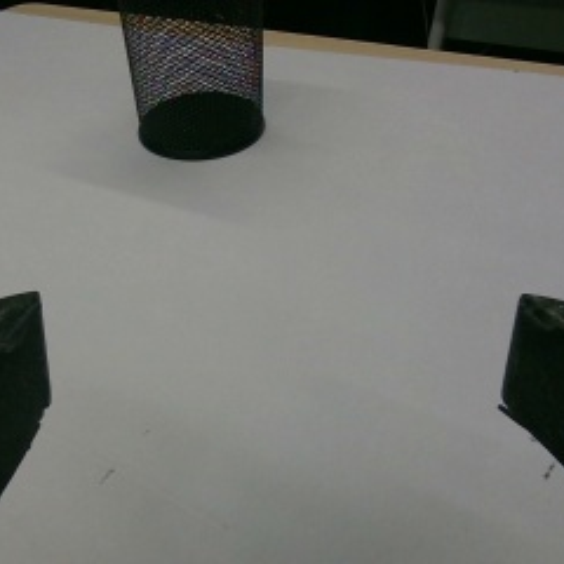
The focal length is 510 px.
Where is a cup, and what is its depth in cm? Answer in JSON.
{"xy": [193, 38], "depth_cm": 26.2}
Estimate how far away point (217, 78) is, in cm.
28.0
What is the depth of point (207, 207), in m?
0.274
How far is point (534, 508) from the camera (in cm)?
15.3
